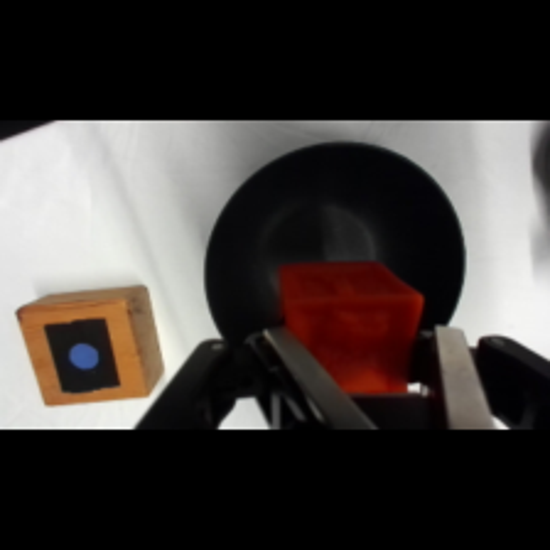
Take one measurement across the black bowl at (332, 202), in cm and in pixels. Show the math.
True size ≈ 16.6 cm
Edges: (208, 249), (460, 229)
Size in pixels = √((460 - 208)² + (249 - 229)²) = 253 px
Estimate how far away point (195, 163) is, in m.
0.242
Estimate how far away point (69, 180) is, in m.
0.243
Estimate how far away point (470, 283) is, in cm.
27.1
